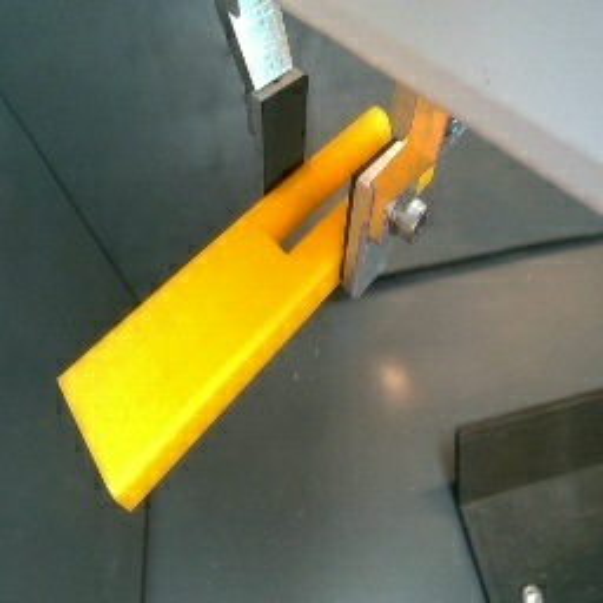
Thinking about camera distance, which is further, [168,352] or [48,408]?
[48,408]

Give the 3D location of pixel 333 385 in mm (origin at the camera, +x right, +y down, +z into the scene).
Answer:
(30, 47, 288)

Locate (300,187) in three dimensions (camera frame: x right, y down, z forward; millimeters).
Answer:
(2, -37, 157)

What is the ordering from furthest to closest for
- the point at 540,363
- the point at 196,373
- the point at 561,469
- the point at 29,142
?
the point at 540,363, the point at 29,142, the point at 561,469, the point at 196,373

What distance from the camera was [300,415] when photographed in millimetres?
277

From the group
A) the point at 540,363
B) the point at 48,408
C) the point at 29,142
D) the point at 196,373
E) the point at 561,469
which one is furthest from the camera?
the point at 540,363

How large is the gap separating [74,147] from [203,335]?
0.23 m

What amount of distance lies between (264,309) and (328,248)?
3.1 centimetres

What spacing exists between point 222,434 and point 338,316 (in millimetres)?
119

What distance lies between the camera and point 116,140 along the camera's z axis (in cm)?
28.4

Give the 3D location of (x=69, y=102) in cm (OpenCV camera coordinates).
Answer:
(-17.0, -11.4, 27.6)

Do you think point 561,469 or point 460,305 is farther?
point 460,305

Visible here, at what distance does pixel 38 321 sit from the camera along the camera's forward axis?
231mm

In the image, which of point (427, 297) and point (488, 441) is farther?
point (427, 297)

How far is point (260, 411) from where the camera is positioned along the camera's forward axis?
0.28 m

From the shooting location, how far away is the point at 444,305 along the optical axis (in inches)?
12.63

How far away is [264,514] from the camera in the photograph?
0.806 ft

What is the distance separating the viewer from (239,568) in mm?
231

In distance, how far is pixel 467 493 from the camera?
240mm

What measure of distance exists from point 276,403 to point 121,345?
173 millimetres

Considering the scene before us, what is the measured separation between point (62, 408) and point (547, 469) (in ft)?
1.03

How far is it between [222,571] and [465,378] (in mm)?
206

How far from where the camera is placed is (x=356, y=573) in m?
0.23
